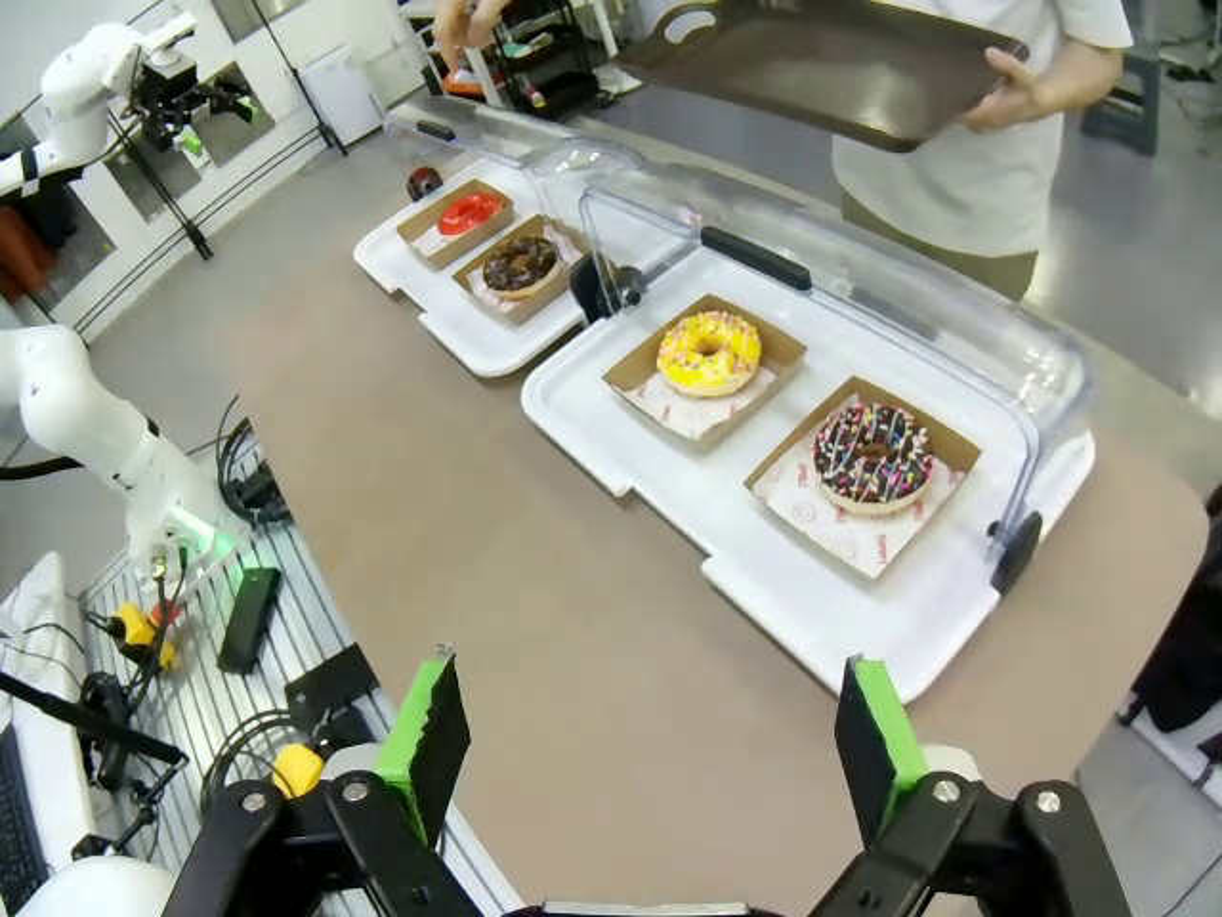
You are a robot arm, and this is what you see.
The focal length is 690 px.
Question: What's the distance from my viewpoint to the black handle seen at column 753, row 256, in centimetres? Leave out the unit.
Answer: 41.9

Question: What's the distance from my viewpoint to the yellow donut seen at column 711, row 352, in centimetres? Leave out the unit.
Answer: 63.2

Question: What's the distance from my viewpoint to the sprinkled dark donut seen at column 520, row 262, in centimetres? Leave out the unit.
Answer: 77.5

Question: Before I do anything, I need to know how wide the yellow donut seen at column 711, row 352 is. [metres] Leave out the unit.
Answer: 0.092

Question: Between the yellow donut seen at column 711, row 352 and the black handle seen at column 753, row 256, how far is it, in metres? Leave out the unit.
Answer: 0.214

